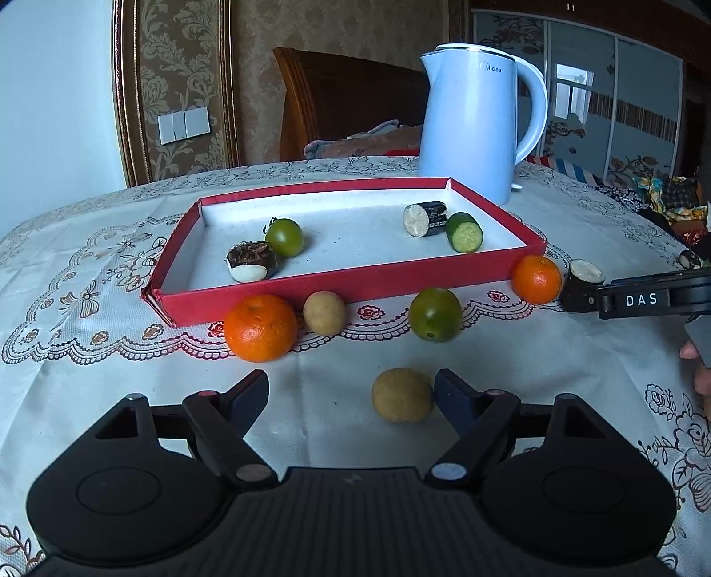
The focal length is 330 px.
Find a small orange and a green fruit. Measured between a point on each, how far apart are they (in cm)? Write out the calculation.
Small orange: pixel (262, 325), depth ~ 18.0 cm
Green fruit: pixel (435, 309), depth ~ 19.6 cm
Difference in the image plane ~ 10.0 cm
Depth difference = 19.6 - 18.0 = 1.6 cm
Distance = sqrt(difference in the image plane**2 + depth difference**2) = sqrt(10.0**2 + 1.6**2) = 10.1 cm
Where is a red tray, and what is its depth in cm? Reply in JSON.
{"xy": [359, 253], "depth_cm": 30.1}
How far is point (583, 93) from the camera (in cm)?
230.6
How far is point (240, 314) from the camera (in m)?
0.184
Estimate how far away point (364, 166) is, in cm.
60.6
